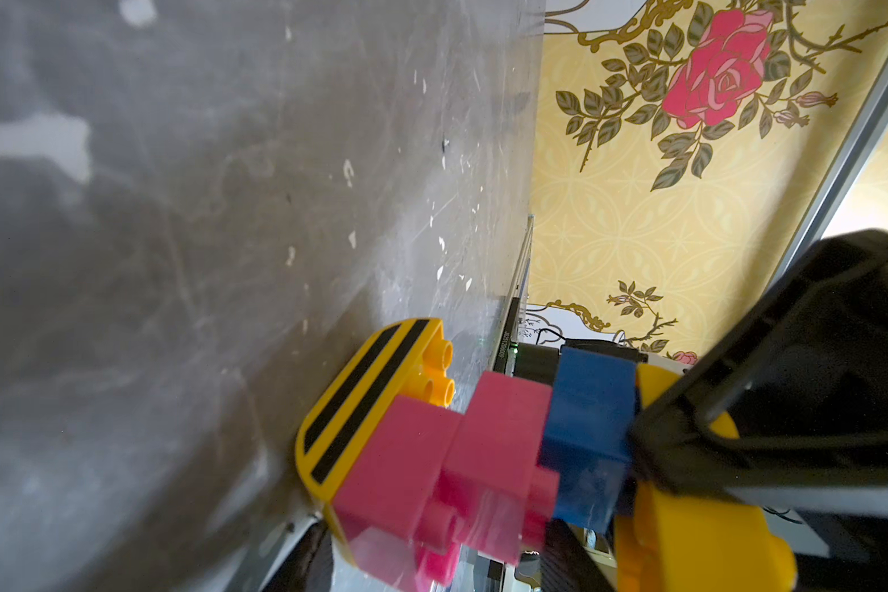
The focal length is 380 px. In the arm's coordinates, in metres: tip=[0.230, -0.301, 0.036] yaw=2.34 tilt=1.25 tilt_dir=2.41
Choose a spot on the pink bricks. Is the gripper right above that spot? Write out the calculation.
Pink bricks: pixel (496, 444)
Going straight down, the gripper lands at: (425, 541)
Error right in the picture: about 0.008 m
Error up in the picture: about 0.026 m
Picture right, in the arm's axes = (cos(yaw), sin(yaw)) = (cos(2.34), sin(2.34)) = (-0.696, 0.718)
Picture up, in the arm's axes = (-sin(yaw), cos(yaw)) = (-0.718, -0.696)
Move = error right * picture right + error up * picture up = 0.008 * (-0.696, 0.718) + 0.026 * (-0.718, -0.696) = (-0.024, -0.012) m
Goal = tip + move = (0.230, -0.301) + (-0.024, -0.012) = (0.206, -0.313) m
Length of the move = sqrt((-0.024)^2 + (-0.012)^2) = 0.027 m
Lined up (within 0.02 m)? 0.027 >= 0.02, so no
